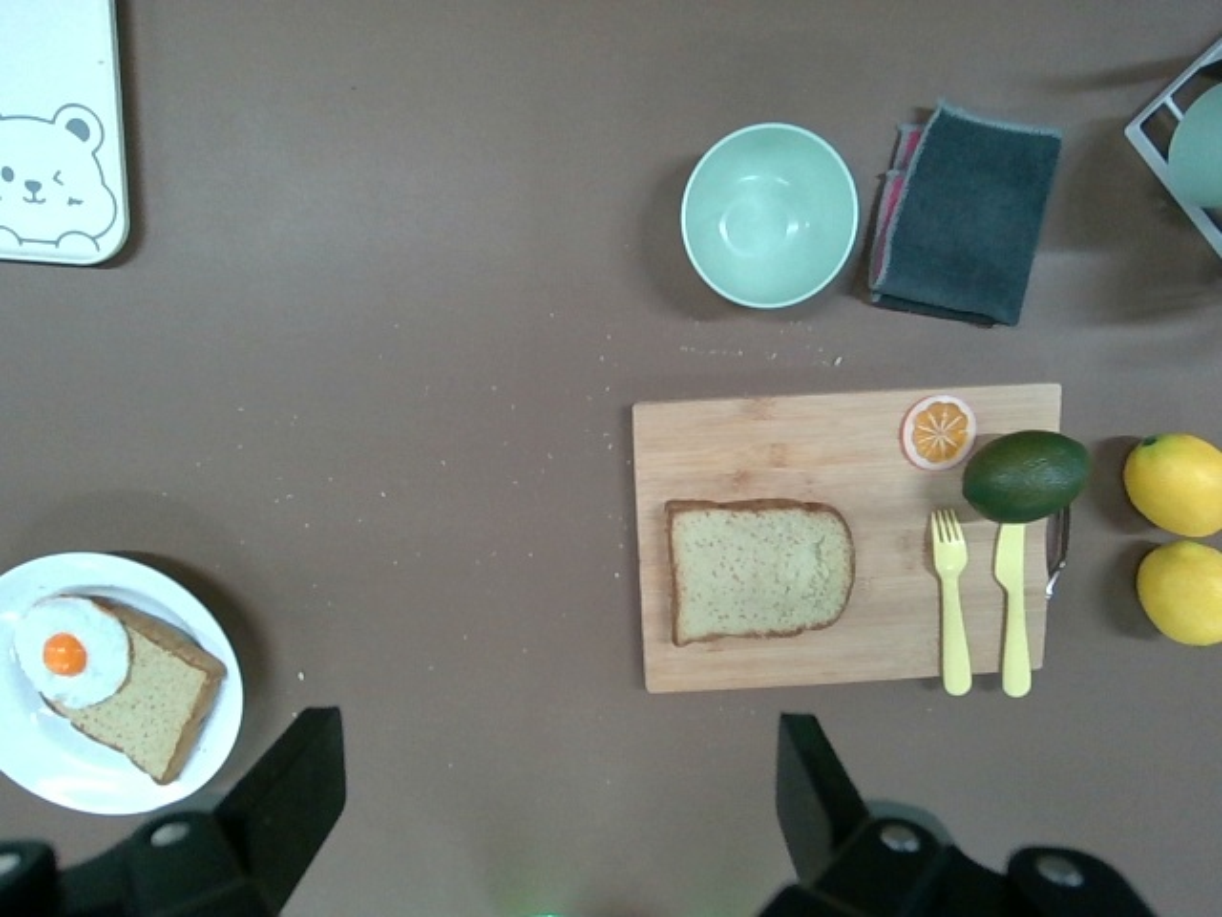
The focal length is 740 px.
Input: Measuring each object's horizontal distance from the right edge of the image, which is farther, the slice located at (760, 568) or the fork located at (944, 524)?
Output: The slice
Input: As a diptych made by cutting this image in two, which panel omits the plate located at (62, 765), right or left?
Output: Right
Input: If you counted objects on each side of the photo's vertical midline, which side's count, left or right, would leave out the fork located at (944, 524)?
Output: Left
Input: If the plate located at (62, 765) were pushed to the right in the image, would it end up nearer the photo's centre?
Output: Yes
